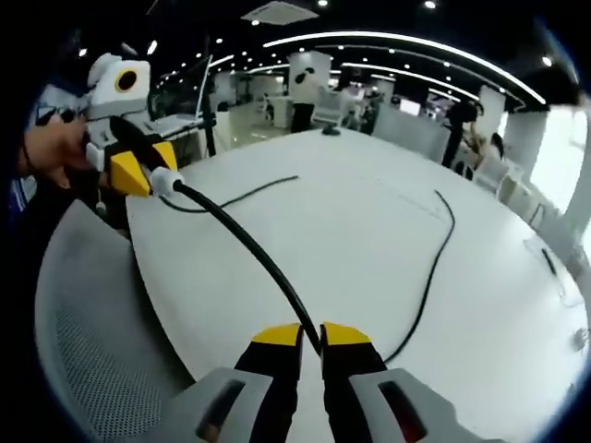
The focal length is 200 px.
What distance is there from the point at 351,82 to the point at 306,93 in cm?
88.5

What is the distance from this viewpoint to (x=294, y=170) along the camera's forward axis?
0.548m

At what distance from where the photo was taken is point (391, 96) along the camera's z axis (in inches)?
105.72

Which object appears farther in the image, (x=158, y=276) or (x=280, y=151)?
(x=280, y=151)

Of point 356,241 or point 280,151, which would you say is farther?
point 280,151

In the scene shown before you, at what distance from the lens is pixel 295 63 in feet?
13.127

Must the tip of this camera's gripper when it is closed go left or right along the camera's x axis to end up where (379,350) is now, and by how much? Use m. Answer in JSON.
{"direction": "right", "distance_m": 0.090}

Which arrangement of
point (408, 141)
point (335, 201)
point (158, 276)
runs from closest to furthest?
point (158, 276), point (335, 201), point (408, 141)

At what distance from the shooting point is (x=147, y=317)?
197 millimetres

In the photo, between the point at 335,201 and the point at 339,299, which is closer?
the point at 339,299

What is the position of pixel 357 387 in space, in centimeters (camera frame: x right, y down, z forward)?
(1.7, 5.1, 4.6)

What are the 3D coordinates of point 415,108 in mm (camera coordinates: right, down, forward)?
(1932, -2103, 2522)

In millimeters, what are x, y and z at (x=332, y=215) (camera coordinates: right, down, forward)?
(58, -27, 395)

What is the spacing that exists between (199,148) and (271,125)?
9.155 feet

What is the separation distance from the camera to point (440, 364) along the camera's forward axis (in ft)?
0.552

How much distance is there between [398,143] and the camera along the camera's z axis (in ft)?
3.212

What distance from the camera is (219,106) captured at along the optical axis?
13.539 ft

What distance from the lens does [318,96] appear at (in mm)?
2548

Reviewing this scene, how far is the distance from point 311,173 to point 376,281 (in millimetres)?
362

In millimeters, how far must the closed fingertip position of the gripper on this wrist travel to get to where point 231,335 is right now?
136

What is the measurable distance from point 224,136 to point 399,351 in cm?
230.1

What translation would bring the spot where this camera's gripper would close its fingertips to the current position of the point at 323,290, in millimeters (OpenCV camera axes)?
(23, 24, 136)

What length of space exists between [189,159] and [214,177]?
6.521ft

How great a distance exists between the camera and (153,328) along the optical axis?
0.190 meters

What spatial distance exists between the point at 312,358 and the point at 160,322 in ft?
0.687

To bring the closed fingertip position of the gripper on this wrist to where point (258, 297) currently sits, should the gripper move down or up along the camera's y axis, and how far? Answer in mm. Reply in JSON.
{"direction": "down", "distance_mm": 30}

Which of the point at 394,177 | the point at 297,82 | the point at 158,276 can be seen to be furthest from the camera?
the point at 297,82
